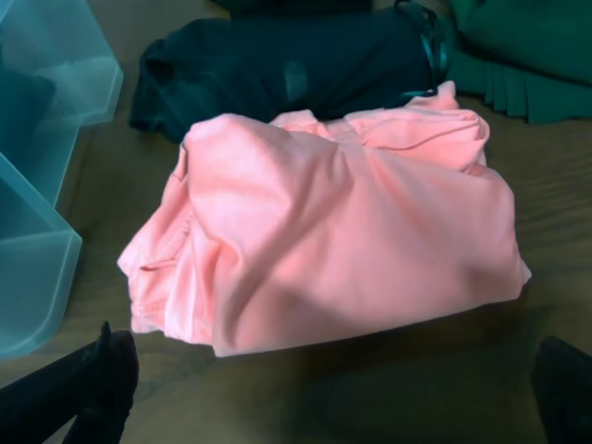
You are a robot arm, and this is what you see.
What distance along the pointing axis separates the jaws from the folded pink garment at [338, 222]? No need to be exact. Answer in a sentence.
Only counting the approach direction, the folded pink garment at [338, 222] is forward of the fingertip plane by 6 cm.
